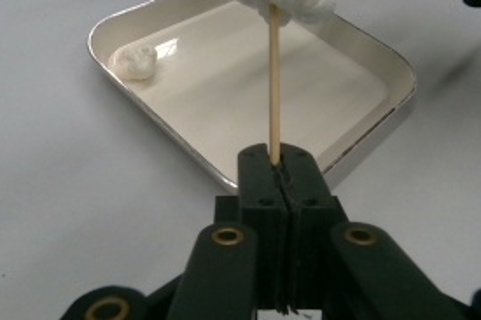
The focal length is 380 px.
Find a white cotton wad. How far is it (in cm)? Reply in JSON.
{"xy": [133, 60], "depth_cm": 20.2}
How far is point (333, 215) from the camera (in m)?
0.078
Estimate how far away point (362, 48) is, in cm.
24.6
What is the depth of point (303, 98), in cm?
22.3
